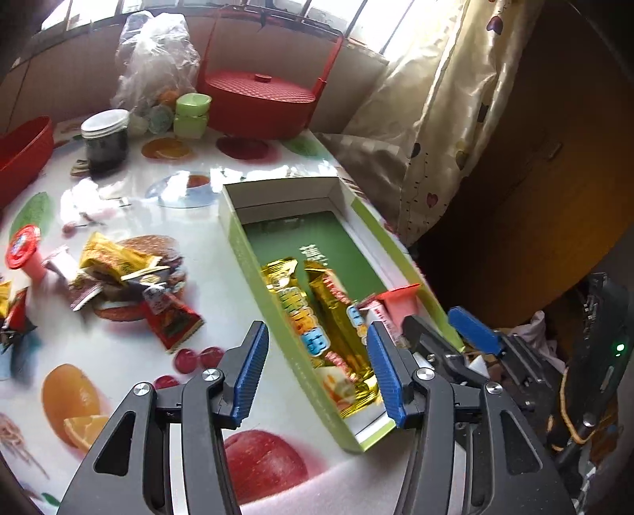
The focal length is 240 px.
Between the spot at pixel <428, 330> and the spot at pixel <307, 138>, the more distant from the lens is the spot at pixel <307, 138>.
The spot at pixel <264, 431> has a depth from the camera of 14.0 cm.
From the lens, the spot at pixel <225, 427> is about 6.3 cm away.
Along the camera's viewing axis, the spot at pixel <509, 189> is 60.7 cm out.
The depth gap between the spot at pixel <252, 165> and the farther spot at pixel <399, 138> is 28.9 cm.
